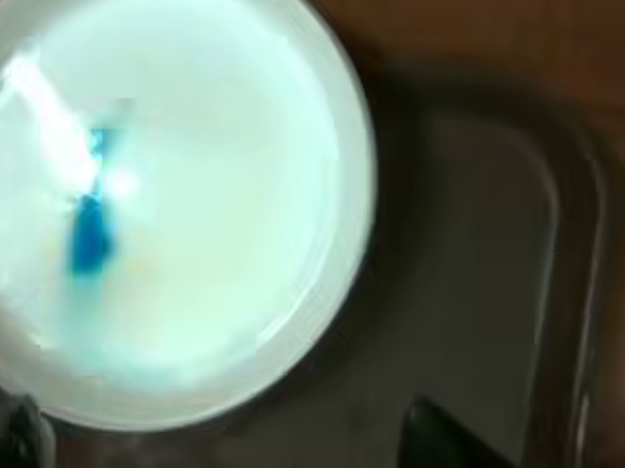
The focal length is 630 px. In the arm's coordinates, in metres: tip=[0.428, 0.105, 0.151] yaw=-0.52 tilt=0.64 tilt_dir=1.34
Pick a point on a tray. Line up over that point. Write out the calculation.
Tray: at (463, 326)
Going straight down, the gripper lands at: (303, 357)
Offset right in the image ≈ 0.059 m
Offset up in the image ≈ 0.011 m
Image right, in the arm's axes = (cos(yaw), sin(yaw)) = (cos(-0.52), sin(-0.52)) = (0.868, -0.497)
Image up, in the arm's axes = (-sin(yaw), cos(yaw)) = (0.497, 0.868)
Move = offset right * image right + offset up * image up = 0.059 * (0.868, -0.497) + 0.011 * (0.497, 0.868) = (0.057, -0.020) m
Target = tip + move = (0.428, 0.105) + (0.057, -0.020) = (0.485, 0.085) m
Distance to move = sqrt(0.057^2 + (-0.020)^2) = 0.060 m
Lined up before moving (within 0.02 m)? 0.060 >= 0.02, so no
